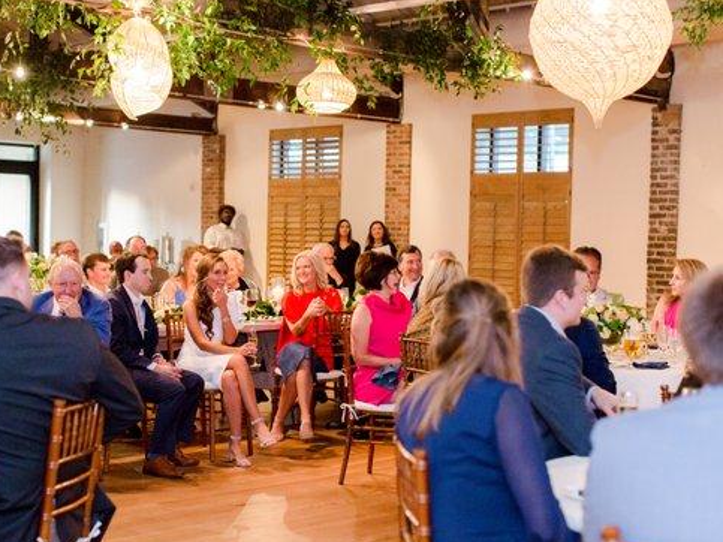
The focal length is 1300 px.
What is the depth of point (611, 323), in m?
7.58
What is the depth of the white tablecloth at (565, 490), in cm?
346.2
